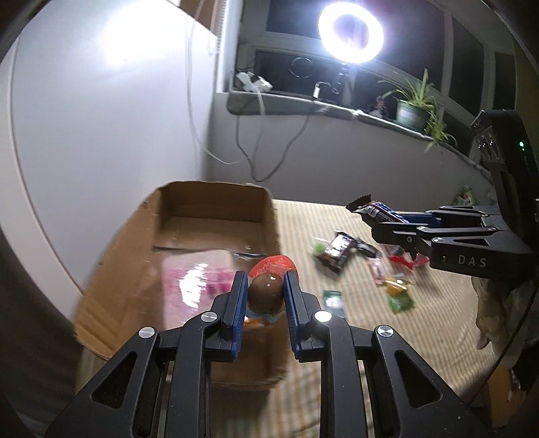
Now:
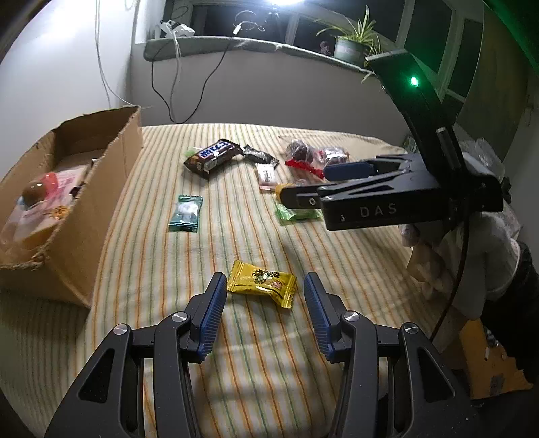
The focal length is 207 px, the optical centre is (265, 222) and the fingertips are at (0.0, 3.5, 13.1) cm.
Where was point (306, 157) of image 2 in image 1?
[403, 253]
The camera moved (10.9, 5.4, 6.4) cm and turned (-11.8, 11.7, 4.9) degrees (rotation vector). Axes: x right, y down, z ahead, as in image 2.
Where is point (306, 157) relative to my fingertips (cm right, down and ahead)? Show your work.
Same point in image 1: (403, 253)
Lens distortion: too large to triangulate
Depth ≈ 25.0 cm
Right of the camera ≈ 5.3 cm
Down from the camera ≈ -8.3 cm
Offset = (right, down, depth) - fingertips = (5.3, -8.3, 25.0) - (0.0, 3.5, 13.1) = (5.3, -11.8, 11.9) cm
Between the fingers? no
